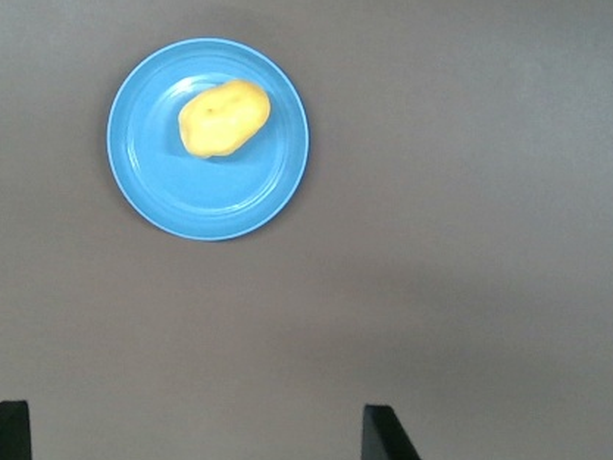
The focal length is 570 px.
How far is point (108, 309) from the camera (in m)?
0.613
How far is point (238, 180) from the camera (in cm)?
58.3
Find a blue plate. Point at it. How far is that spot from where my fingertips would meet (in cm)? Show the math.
Where the fingertips would meet: pixel (201, 418), depth ~ 16.4 cm
Blue plate: pixel (216, 197), depth ~ 58.6 cm
Forward = object depth - fingertip depth = 58.6 - 16.4 = 42.2 cm
Right of the fingertips ~ -1.2 cm
Down from the fingertips ~ -7.3 cm
Straight-line distance = sqrt(forward**2 + right**2 + down**2) = sqrt(42.2**2 + (-1.2)**2 + (-7.3)**2) = 42.8 cm
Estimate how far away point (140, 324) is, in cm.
61.7
